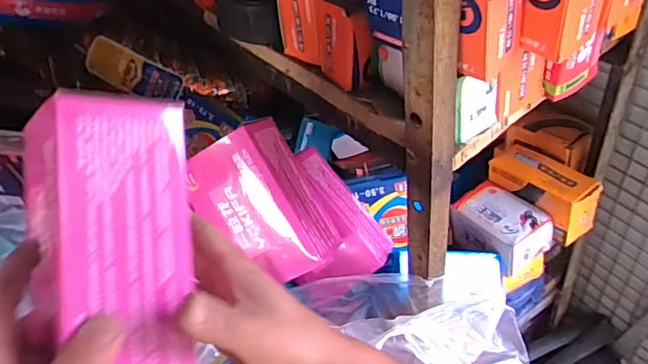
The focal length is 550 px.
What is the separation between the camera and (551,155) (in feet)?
2.223

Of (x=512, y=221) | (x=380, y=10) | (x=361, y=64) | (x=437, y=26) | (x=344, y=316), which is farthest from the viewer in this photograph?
(x=512, y=221)

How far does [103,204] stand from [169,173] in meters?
0.040

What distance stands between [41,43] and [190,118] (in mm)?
374

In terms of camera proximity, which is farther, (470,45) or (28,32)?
(28,32)

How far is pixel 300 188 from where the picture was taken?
1.902 ft

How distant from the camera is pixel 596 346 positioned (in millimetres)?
854

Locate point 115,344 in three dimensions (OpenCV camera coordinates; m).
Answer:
(-0.102, 0.079, 0.269)

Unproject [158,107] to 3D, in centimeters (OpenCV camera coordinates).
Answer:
(-9.2, -4.1, 30.8)

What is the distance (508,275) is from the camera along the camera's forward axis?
25.57 inches

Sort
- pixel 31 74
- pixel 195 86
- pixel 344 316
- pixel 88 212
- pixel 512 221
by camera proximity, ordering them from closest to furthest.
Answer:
pixel 88 212, pixel 344 316, pixel 512 221, pixel 195 86, pixel 31 74

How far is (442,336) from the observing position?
0.496 meters

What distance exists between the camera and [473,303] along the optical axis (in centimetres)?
51.5

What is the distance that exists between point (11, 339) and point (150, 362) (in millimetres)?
70

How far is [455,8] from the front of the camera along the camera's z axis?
36.1 centimetres

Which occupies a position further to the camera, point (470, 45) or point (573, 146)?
point (573, 146)

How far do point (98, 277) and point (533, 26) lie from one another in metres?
0.328

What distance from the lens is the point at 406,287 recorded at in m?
0.569

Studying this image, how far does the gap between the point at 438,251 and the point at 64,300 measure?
1.144 feet

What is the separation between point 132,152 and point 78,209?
0.041m

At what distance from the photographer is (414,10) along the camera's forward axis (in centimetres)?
36.0

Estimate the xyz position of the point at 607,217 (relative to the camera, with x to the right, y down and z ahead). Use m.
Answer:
(0.391, 0.049, 0.743)

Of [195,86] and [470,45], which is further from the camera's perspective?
[195,86]
